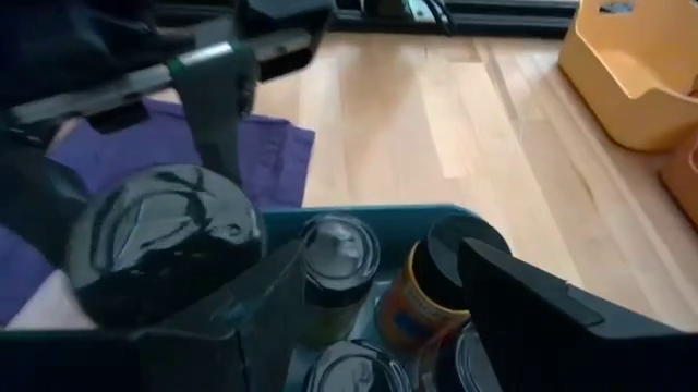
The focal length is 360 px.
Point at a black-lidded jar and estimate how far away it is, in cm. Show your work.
Pixel: (354, 366)
Edges: (313, 365), (401, 365)
Size in the image = 401 − 313 = 88 px
Physical size ≈ 3.6 cm
Depth = focal length × physical size / size in the image = 360 × 3.6 / 88 = 14.7 cm
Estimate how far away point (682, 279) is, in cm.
30.0
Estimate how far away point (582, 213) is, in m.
0.33
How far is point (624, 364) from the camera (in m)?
0.05
